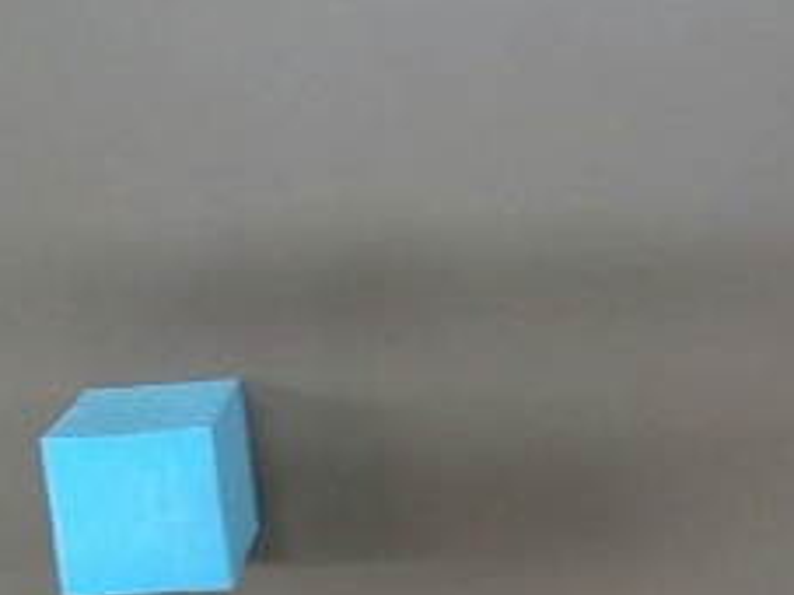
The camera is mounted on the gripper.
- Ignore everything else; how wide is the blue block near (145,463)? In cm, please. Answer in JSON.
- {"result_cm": 7.1}
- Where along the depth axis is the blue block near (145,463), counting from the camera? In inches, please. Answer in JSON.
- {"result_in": 19.0}
